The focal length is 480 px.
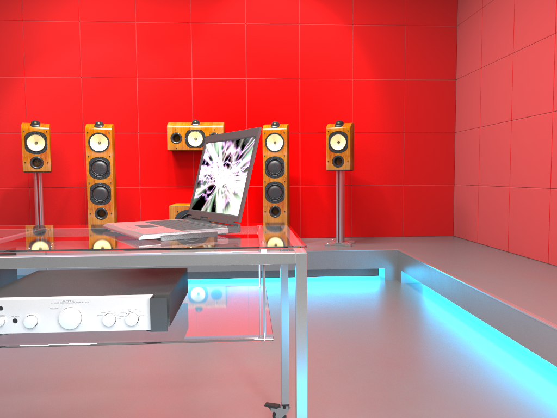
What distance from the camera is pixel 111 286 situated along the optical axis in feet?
3.96

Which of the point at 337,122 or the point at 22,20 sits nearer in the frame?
the point at 337,122

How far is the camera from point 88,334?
112cm

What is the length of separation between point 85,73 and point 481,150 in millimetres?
3576

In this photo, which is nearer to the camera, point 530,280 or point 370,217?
point 530,280

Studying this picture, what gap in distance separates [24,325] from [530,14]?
3.67m

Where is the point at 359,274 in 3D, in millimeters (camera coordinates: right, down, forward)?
(681, 548, 4067)

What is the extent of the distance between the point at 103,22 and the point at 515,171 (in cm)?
372

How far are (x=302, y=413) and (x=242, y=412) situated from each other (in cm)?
72

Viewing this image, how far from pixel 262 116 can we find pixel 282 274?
123 inches

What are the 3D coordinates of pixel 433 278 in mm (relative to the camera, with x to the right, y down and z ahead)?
(1001, 452, 3119)

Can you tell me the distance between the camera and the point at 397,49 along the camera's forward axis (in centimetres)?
455

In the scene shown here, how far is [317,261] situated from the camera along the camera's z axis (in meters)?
3.84

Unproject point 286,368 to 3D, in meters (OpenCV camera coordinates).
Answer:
(0.03, 0.54, 1.62)

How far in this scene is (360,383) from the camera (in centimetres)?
196

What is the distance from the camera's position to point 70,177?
14.6ft

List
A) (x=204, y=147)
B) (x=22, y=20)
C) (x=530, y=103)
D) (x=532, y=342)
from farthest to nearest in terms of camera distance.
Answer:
(x=22, y=20) → (x=530, y=103) → (x=532, y=342) → (x=204, y=147)

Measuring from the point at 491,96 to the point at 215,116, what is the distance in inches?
94.1

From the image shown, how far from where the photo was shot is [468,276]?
282 cm

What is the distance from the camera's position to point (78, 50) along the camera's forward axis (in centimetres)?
437

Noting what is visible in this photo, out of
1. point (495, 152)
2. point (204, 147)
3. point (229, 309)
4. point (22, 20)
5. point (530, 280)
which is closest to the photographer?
point (229, 309)

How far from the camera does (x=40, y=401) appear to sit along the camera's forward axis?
1820 millimetres

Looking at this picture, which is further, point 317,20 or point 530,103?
point 317,20
